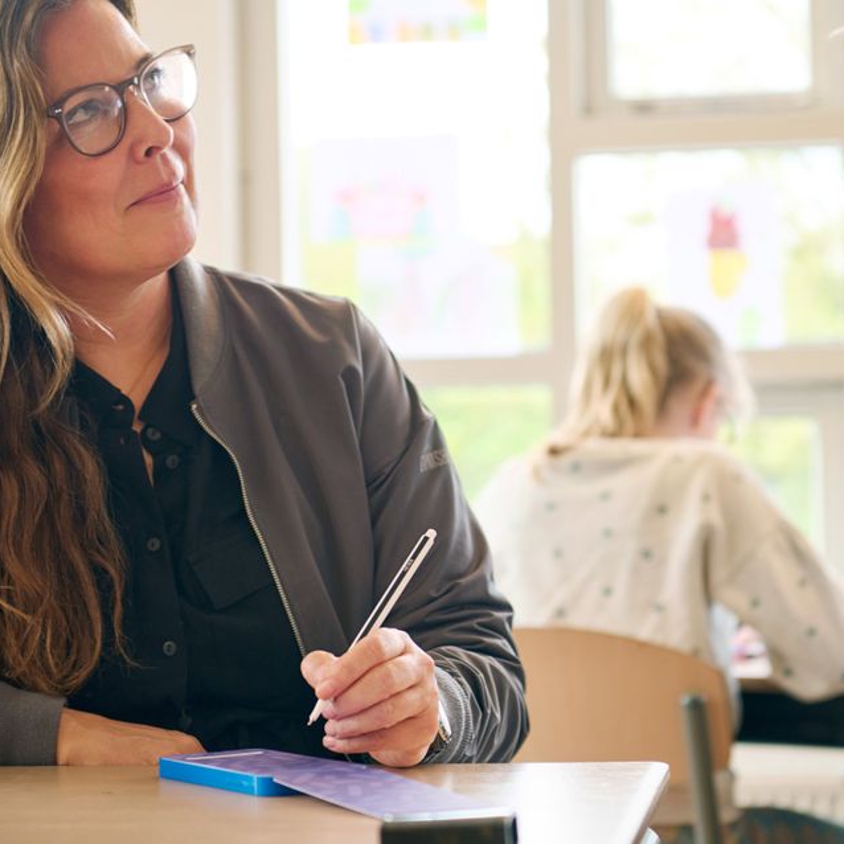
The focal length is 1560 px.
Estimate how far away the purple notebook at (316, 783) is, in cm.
99.6
